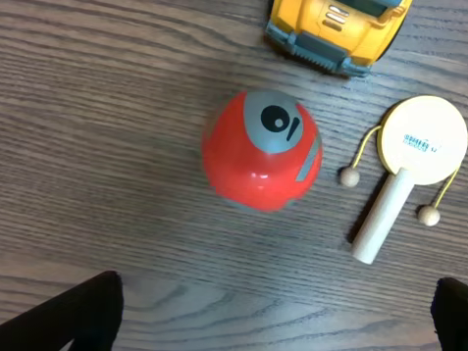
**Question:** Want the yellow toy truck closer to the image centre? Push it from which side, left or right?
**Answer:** right

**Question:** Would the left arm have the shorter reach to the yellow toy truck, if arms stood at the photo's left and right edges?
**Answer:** no

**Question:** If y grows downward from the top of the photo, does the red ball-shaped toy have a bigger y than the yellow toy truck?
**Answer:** yes

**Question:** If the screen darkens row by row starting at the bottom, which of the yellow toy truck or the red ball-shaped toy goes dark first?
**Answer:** the red ball-shaped toy

